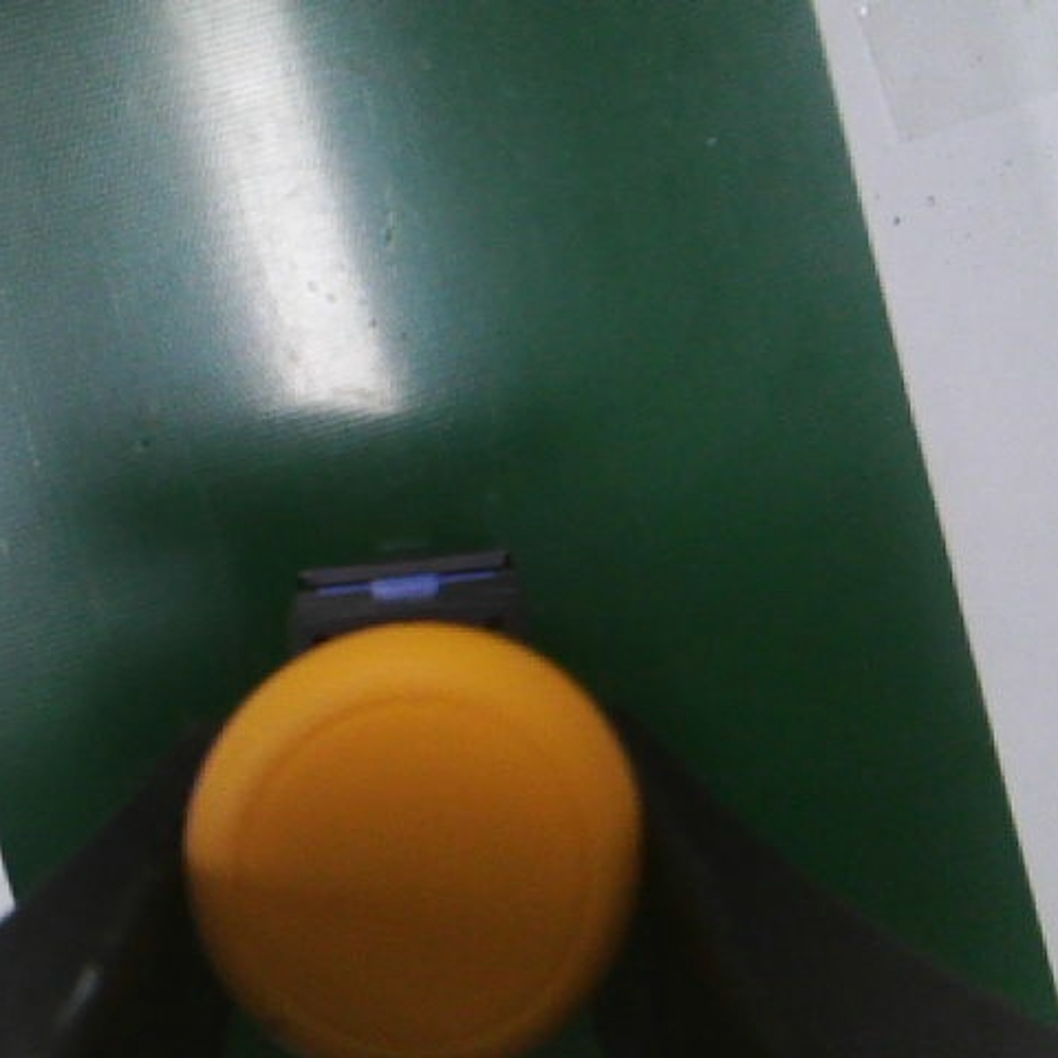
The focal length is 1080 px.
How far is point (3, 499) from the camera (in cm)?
15.7
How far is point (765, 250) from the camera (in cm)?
16.0
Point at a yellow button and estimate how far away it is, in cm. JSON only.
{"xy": [415, 805], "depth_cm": 8.8}
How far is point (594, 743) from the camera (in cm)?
9.1
